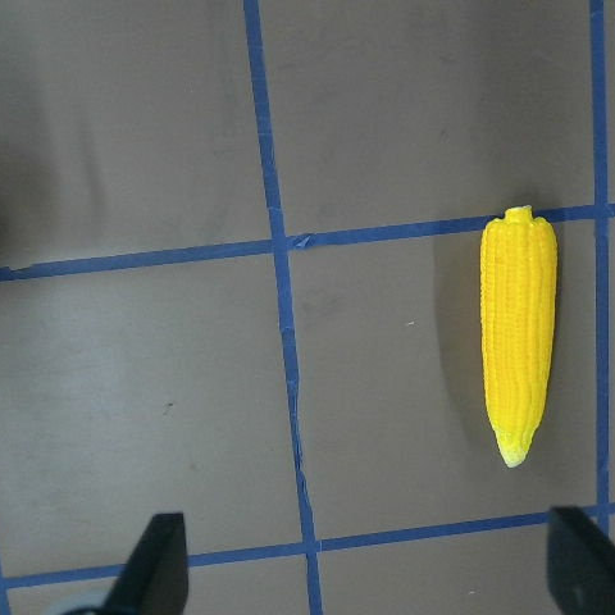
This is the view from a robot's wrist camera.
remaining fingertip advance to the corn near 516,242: 9.6 inches
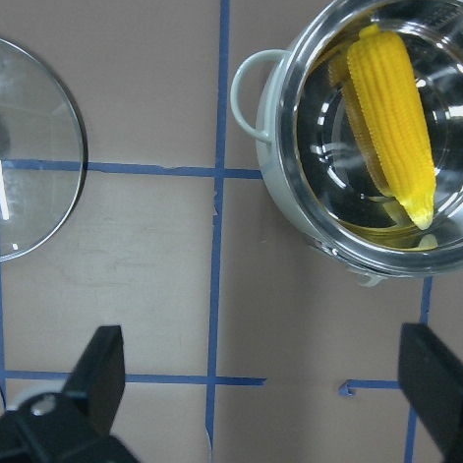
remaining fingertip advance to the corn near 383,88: 10.0 inches
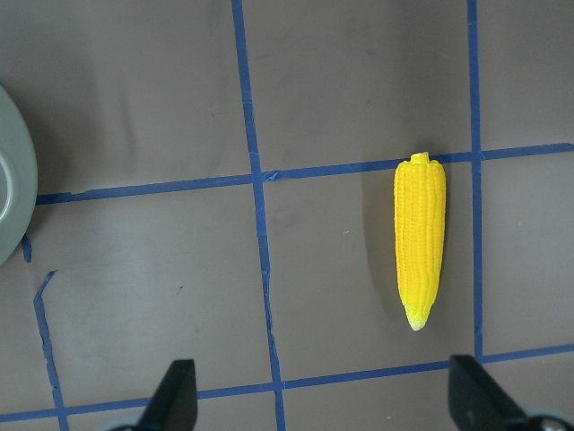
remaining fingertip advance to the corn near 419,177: 10.1 inches
